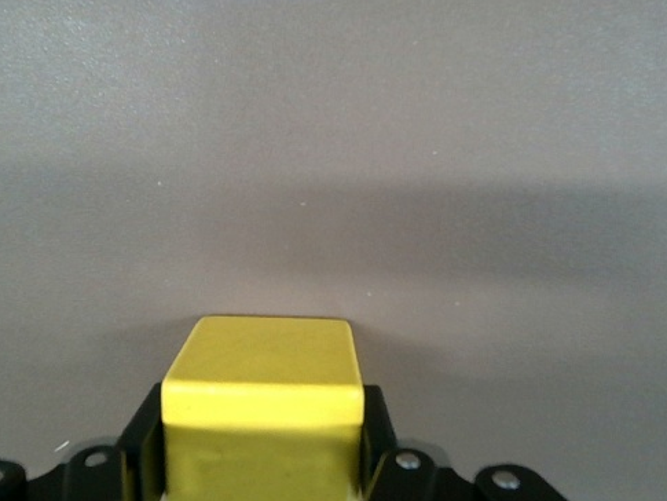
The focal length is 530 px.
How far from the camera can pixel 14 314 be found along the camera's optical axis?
0.17 metres

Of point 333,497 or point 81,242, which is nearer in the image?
point 333,497

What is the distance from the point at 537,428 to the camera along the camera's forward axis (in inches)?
7.34

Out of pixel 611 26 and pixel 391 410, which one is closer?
pixel 611 26

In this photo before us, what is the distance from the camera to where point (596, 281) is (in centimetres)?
17.5

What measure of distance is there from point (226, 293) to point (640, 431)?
147 mm

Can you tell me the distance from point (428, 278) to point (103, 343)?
10.9 centimetres

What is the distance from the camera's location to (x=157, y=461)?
0.13 metres

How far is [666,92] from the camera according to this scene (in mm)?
162

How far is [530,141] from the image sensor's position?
16.4cm

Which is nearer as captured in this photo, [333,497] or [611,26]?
[333,497]

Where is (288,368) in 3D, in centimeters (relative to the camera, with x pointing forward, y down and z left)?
(13.9, 3.0, 1.2)

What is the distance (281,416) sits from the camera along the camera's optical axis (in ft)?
0.43

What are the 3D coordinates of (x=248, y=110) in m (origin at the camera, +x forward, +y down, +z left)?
(0.159, -0.043, 0.026)

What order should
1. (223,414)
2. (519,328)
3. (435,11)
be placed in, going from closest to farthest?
(223,414) → (435,11) → (519,328)

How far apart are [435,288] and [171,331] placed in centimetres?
8.7

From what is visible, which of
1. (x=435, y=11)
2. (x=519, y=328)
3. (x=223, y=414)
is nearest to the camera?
(x=223, y=414)

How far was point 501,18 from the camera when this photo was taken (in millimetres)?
156

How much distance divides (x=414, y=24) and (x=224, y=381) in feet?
0.37

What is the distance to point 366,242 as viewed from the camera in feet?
0.56

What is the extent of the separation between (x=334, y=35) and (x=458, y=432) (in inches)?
5.36

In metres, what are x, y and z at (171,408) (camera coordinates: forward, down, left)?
(0.128, 0.038, 0.039)
